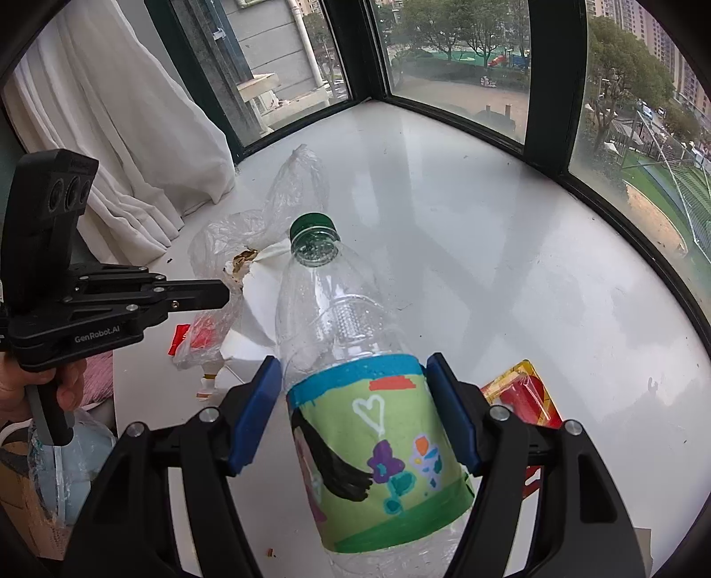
I'd like the distance from the camera to the point at 271,178. Use centimeters. Answer in JSON.
Answer: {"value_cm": 47.3}
In three-dimensional space, how far apart are the point at 260,156 and the point at 461,459? Use centimeters. Answer in JSON.
Answer: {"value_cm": 65.4}
Distance of the point at 187,397 from the lens? Use centimeters. Answer in JSON.
Answer: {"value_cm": 27.3}
